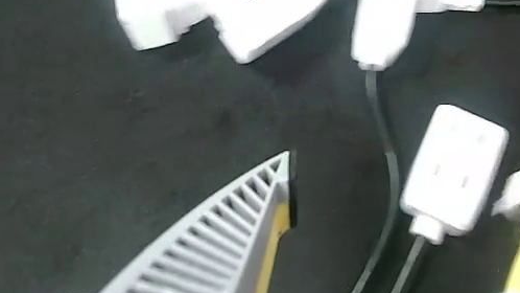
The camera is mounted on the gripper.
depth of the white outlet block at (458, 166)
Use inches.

Approximately 7.8 in.

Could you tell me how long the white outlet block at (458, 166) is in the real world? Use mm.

Approximately 56 mm.

